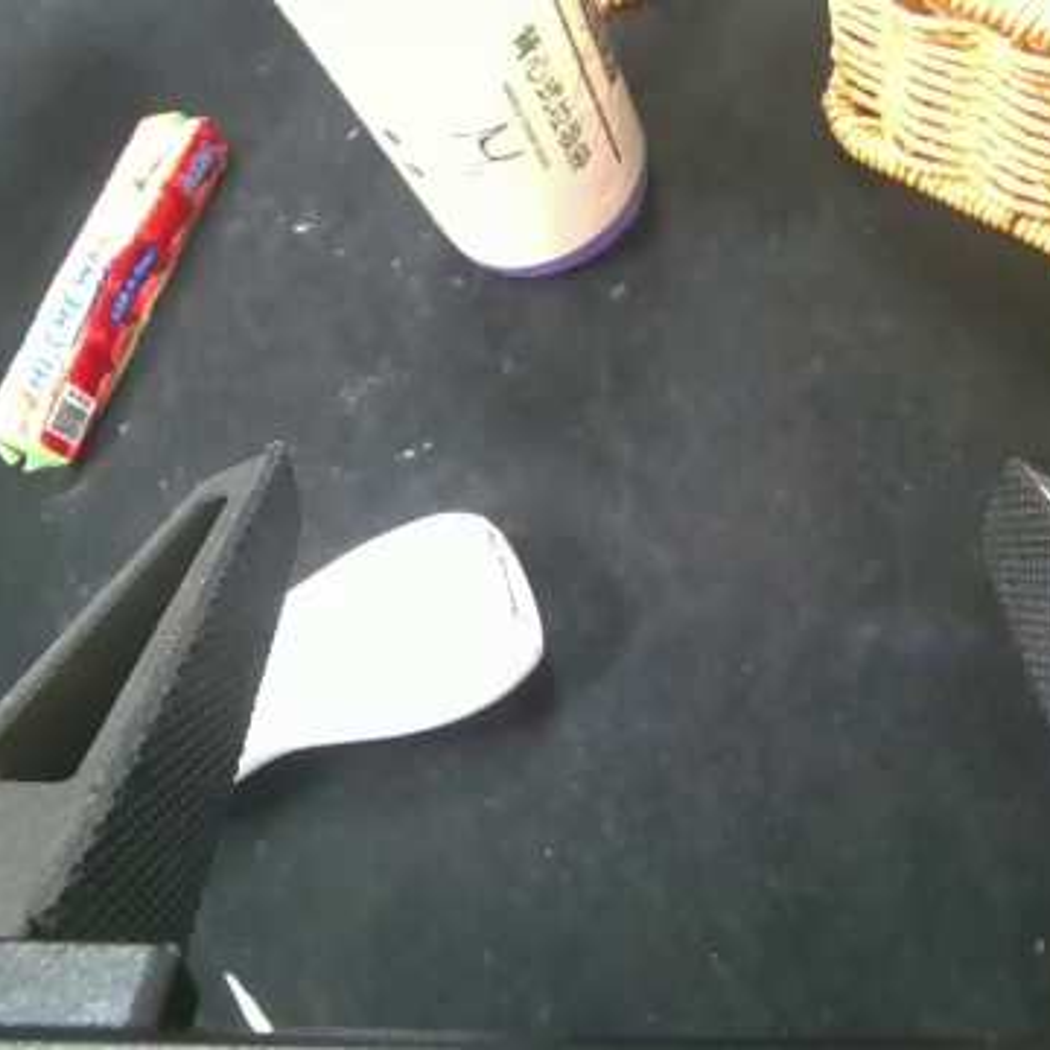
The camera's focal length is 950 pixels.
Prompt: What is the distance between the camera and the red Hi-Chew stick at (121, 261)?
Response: 31.1 centimeters

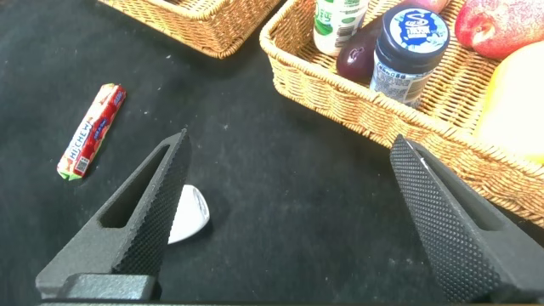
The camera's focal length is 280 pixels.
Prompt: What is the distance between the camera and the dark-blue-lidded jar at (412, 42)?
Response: 19.4 centimeters

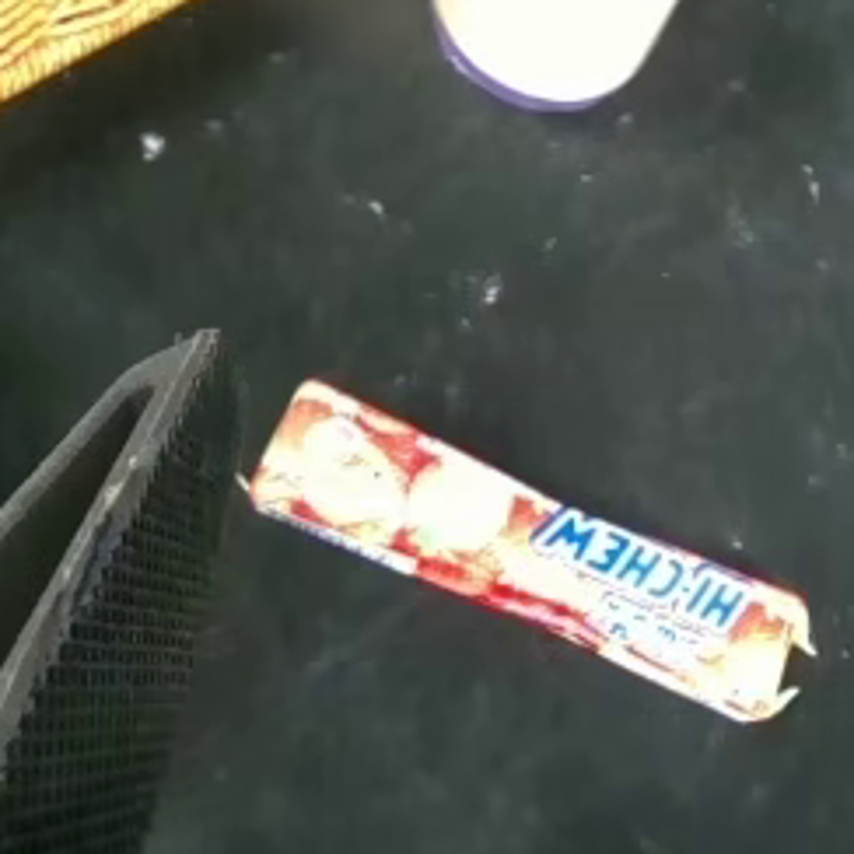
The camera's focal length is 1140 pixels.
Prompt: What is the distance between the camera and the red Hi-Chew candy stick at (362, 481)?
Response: 24.7 centimeters

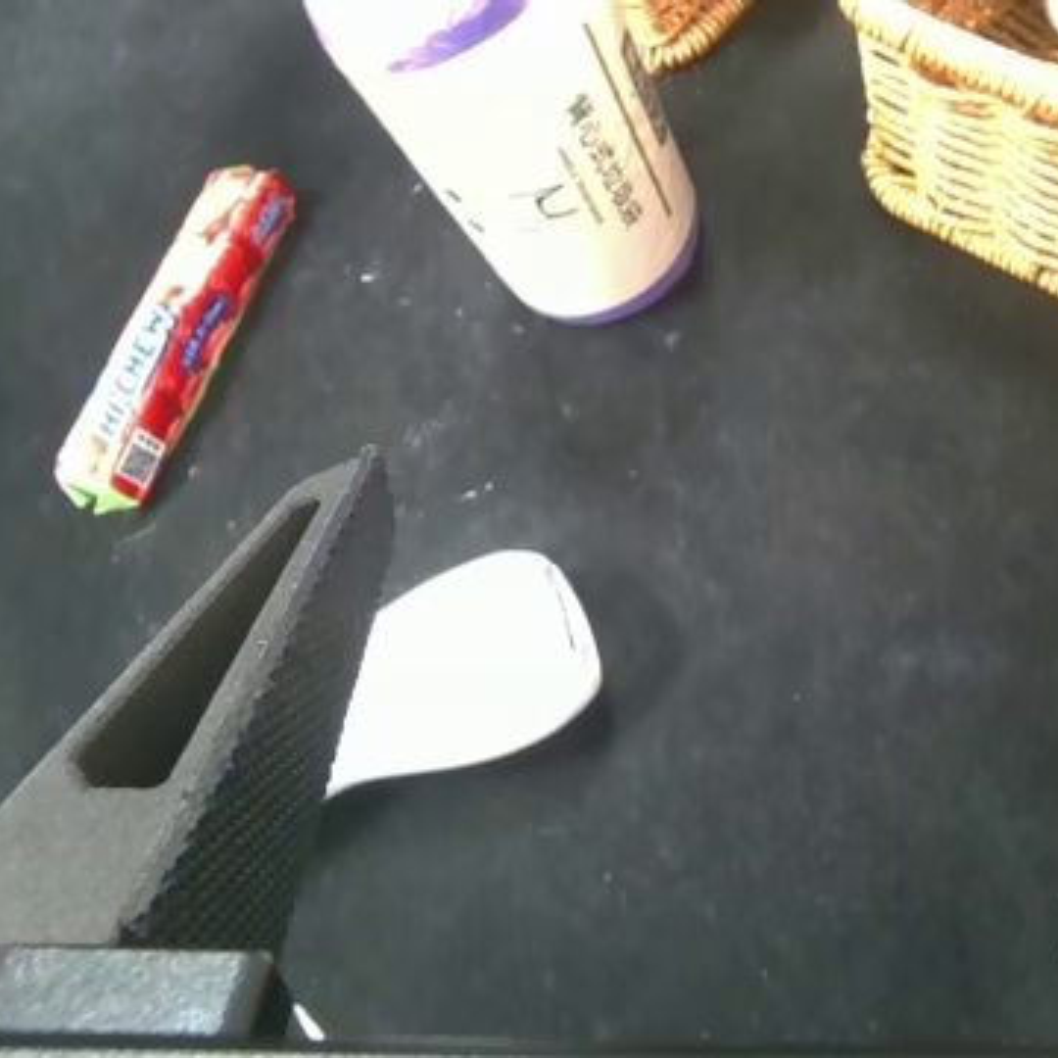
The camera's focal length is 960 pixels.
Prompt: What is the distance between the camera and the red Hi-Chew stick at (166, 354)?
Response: 31.8 centimeters

